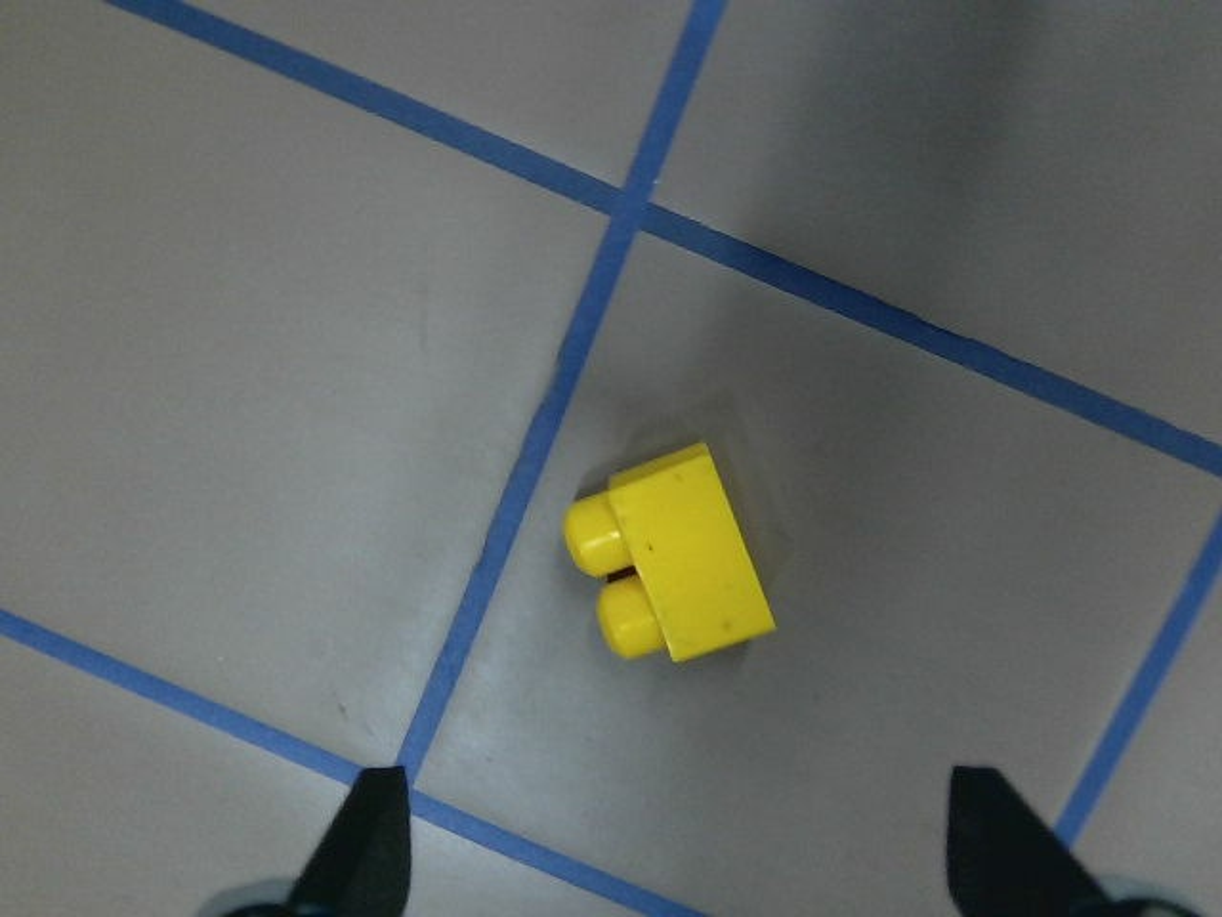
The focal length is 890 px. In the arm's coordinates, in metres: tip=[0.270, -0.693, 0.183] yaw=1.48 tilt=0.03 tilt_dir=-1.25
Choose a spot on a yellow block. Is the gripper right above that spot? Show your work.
Yellow block: pixel (690, 597)
Going straight down, the gripper lands at: (667, 583)
Error right in the image ≈ 0.008 m
Error up in the image ≈ -0.005 m
Image right, in the arm's axes = (cos(yaw), sin(yaw)) = (cos(1.48), sin(1.48)) = (0.091, 0.996)
Image up, in the arm's axes = (-sin(yaw), cos(yaw)) = (-0.996, 0.091)
Move = error right * image right + error up * image up = 0.008 * (0.091, 0.996) + (-0.005) * (-0.996, 0.091) = (0.006, 0.008) m
New position = tip + move = (0.270, -0.693) + (0.006, 0.008) = (0.276, -0.685) m
Distance to move = sqrt(0.006^2 + 0.008^2) = 0.010 m
Lined up (within 0.02 m)? 0.010 < 0.02, so yes
